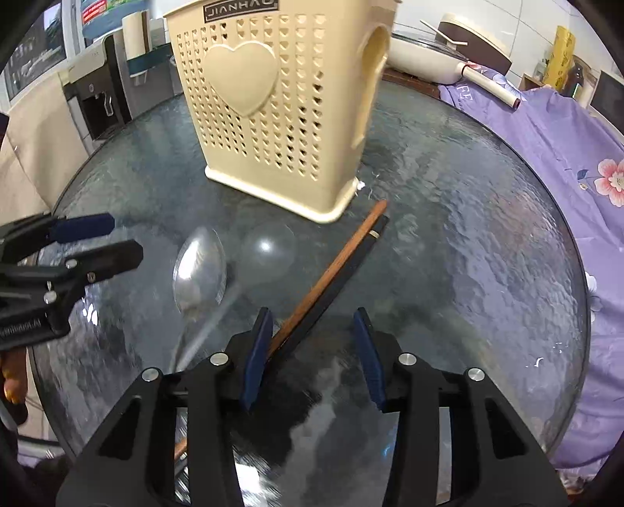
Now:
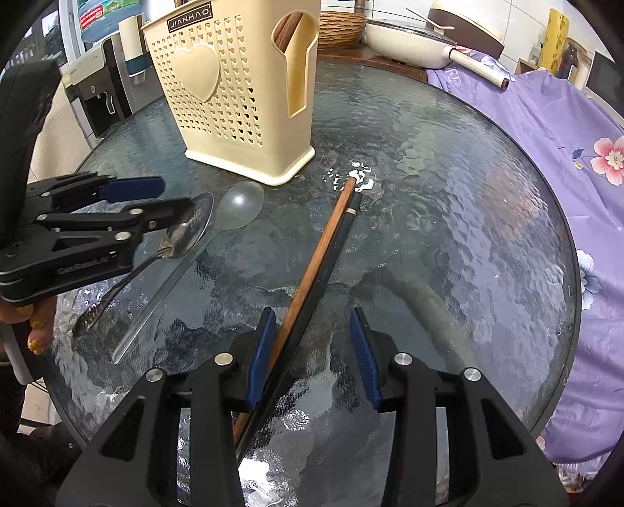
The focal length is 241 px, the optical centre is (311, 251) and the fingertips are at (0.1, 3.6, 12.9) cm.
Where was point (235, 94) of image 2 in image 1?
[292, 114]
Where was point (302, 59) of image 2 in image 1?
[366, 78]
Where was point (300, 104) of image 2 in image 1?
[359, 131]
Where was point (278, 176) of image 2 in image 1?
[327, 212]
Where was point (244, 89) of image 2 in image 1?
[307, 110]
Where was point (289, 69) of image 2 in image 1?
[358, 90]
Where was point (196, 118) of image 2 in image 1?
[227, 135]
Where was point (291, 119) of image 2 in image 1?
[353, 149]
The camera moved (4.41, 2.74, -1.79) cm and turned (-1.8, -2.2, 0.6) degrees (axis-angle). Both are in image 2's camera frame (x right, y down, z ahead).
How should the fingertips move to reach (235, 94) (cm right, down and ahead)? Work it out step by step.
Match in image 1: (292, 114)
Lens distortion: too large to triangulate
Depth by eye ≈ 13.0 cm
Right of the camera ≈ -5.1 cm
Down from the camera ≈ -10.5 cm
From the fingertips = (right, down, depth) − fingertips = (-5.1, -10.5, 13.0) − (0.1, 3.6, 12.9) = (-5.2, -14.1, 0.1) cm
Between the fingers? no
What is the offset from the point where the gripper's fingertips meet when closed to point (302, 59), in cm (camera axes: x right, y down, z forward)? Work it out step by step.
Match in image 1: (366, 78)
Lens distortion: too large to triangulate
Depth by eye ≈ 12.7 cm
Right of the camera ≈ -0.6 cm
Down from the camera ≈ -13.4 cm
From the fingertips = (right, down, depth) − fingertips = (-0.6, -13.4, 12.7) − (0.1, 3.6, 12.9) = (-0.7, -17.0, -0.2) cm
Between the fingers? no
